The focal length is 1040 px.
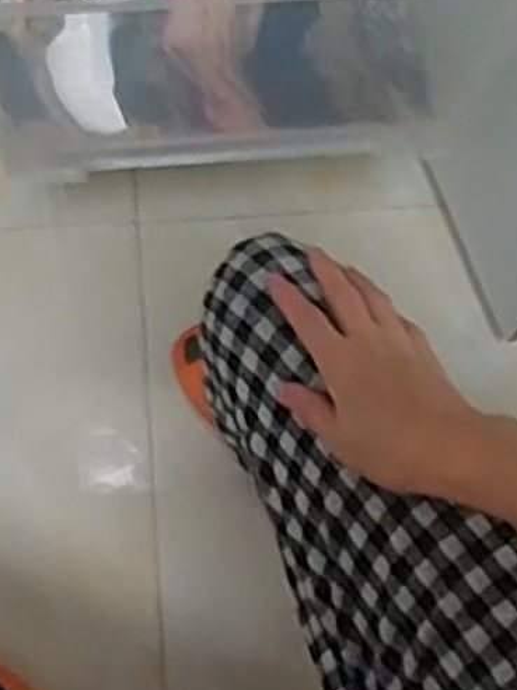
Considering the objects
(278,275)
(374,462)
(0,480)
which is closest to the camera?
(374,462)

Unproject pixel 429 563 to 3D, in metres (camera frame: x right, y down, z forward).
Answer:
(0.089, 0.113, 0.572)

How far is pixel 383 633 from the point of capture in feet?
1.919

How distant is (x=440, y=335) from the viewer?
115.2cm

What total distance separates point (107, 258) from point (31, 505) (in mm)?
286

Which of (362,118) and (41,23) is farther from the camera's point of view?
(362,118)

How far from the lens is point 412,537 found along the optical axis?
0.577 m

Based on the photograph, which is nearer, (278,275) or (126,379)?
(278,275)

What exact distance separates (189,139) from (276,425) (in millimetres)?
282

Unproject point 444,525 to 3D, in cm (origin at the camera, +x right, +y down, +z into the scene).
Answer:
(9.8, 9.4, 57.5)

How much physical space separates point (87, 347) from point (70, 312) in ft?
0.149

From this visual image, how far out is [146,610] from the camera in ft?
3.329

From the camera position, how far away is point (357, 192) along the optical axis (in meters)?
1.213

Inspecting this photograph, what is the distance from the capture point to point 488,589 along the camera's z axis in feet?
1.839

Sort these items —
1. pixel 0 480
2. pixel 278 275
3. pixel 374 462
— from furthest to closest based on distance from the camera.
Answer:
pixel 0 480
pixel 278 275
pixel 374 462

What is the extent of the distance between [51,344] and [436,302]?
42.1cm

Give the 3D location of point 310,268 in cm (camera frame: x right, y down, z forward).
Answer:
(3.2, -4.7, 64.0)

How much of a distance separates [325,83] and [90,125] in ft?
0.589

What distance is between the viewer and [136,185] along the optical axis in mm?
1178

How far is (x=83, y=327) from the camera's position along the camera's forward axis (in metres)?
1.127

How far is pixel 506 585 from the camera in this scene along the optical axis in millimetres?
560

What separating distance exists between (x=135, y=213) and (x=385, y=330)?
0.629 m

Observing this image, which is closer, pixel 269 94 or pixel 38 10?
pixel 38 10
